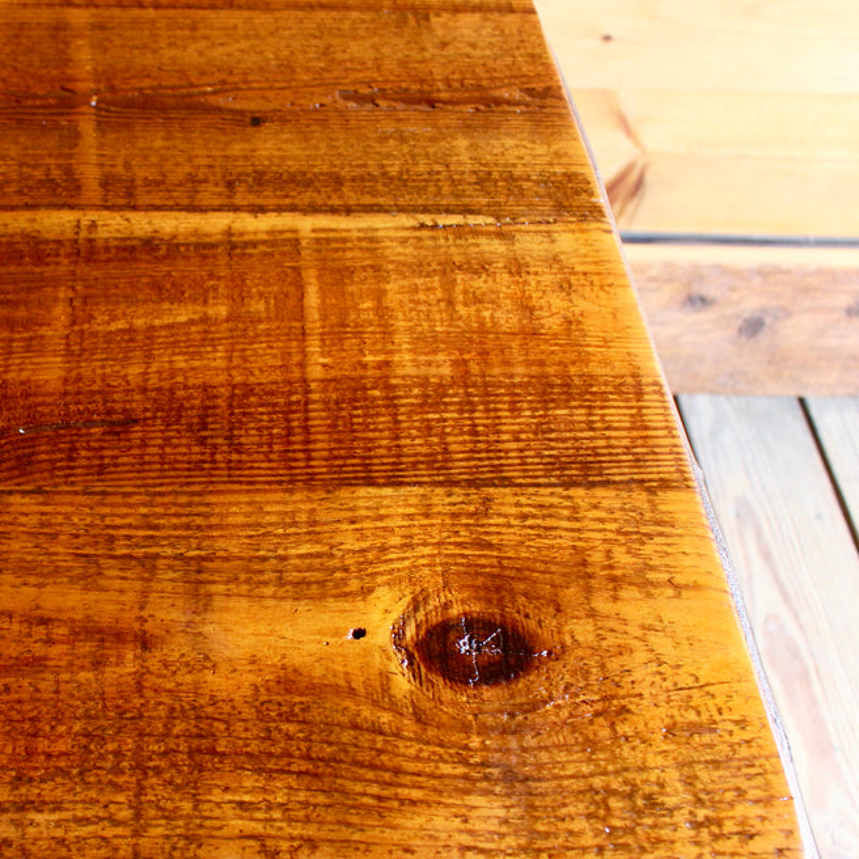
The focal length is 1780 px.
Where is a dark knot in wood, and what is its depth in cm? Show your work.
Position in the image: (465, 643)
Edges: (390, 634), (553, 654)
Span in pixels = sqrt((553 - 390)^2 + (654 - 634)^2) = 164 px
Real span ≈ 6.4 cm
Depth = focal length * real span / span in pixels = 1780 * 6.4 / 164 = 69.5 cm
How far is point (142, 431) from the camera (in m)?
0.758
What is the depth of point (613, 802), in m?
0.657
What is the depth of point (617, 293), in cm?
82.9
